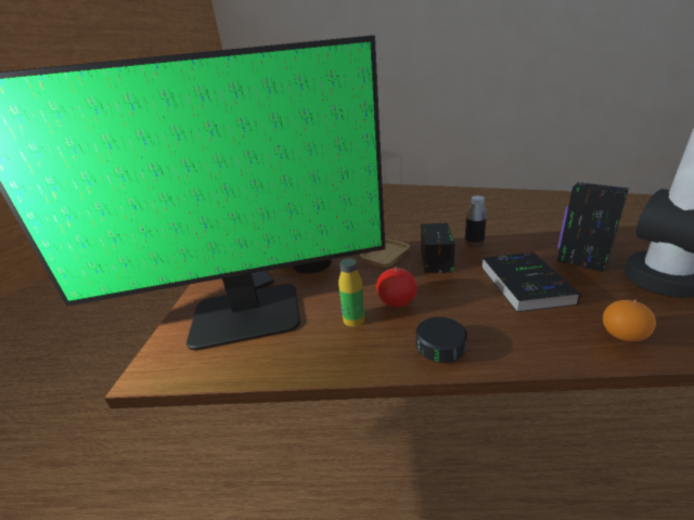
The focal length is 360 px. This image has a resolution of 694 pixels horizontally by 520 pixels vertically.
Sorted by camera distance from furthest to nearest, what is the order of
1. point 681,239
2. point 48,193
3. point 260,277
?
point 260,277
point 681,239
point 48,193

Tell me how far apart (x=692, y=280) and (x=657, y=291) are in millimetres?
56

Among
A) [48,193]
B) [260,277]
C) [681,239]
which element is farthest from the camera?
[260,277]

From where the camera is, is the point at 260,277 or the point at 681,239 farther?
the point at 260,277

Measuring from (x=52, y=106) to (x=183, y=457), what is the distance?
4.696 ft

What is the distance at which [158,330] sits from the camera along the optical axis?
0.748 metres

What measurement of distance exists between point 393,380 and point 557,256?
0.525 m

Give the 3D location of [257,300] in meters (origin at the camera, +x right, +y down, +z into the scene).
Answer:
(-0.191, 0.087, 0.774)

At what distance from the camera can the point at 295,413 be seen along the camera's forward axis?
5.340 ft

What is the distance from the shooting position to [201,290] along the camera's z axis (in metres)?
0.872

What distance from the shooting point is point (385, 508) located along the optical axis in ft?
4.098

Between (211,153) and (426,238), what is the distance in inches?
19.16

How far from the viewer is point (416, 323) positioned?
0.693 meters

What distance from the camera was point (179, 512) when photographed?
1300mm

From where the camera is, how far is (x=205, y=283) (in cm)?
90.2

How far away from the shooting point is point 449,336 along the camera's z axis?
602mm

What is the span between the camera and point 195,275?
2.291 ft

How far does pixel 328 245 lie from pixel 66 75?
0.479m

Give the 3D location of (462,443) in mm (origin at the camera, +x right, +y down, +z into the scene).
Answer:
(455, 725, 1429)

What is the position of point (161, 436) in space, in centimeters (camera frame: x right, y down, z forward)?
(-81.6, 77.3, 158.9)

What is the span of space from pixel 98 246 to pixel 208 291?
0.271 meters

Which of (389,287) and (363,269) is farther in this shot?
(363,269)
